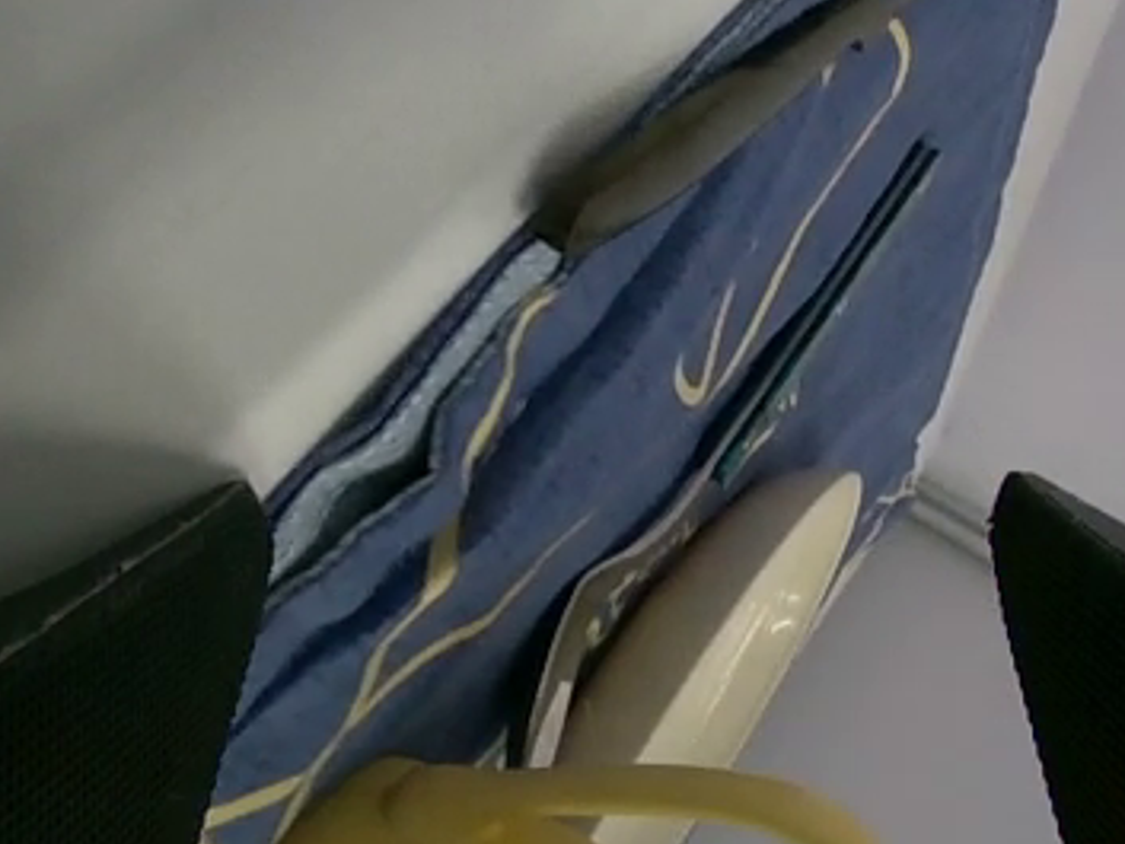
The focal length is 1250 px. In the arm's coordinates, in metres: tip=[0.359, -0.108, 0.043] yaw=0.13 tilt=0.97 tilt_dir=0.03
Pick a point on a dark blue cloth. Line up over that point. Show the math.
Dark blue cloth: at (572, 422)
Going straight down, the gripper lands at: (392, 359)
Gap right in the image ≈ 0.024 m
Gap up in the image ≈ -0.039 m
Image right, in the arm's axes = (cos(yaw), sin(yaw)) = (cos(0.13), sin(0.13)) = (0.992, 0.130)
Image up, in the arm's axes = (-sin(yaw), cos(yaw)) = (-0.130, 0.992)
Move = gap right × image right + gap up × image up = 0.024 × (0.992, 0.130) + (-0.039) × (-0.130, 0.992) = (0.029, -0.036) m
New position = tip + move = (0.359, -0.108) + (0.029, -0.036) = (0.388, -0.144) m
Length of the move = √(0.029² + (-0.036)²) = 0.046 m
Lined up before moving (within 0.02 m)? 0.046 ≥ 0.02, so no
